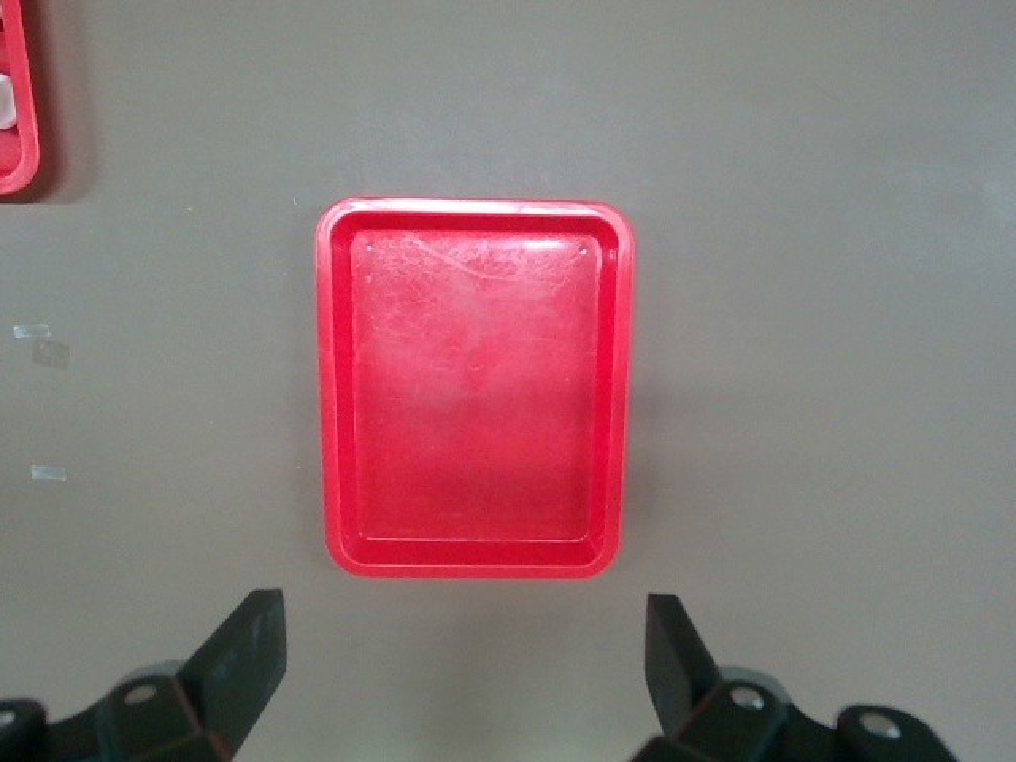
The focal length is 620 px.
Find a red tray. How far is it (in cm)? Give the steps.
Position in the image: (478, 389)
Edge pixels: (471, 576), (475, 200)
Span in pixels = sqrt((475 - 471)^2 + (576 - 200)^2) = 376 px
Actual span: about 33.1 cm
Distance = focal length * actual span / span in pixels = 620 * 33.1 / 376 = 54.6 cm
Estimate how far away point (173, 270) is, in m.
0.537
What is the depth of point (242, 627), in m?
0.129
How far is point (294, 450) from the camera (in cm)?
56.5
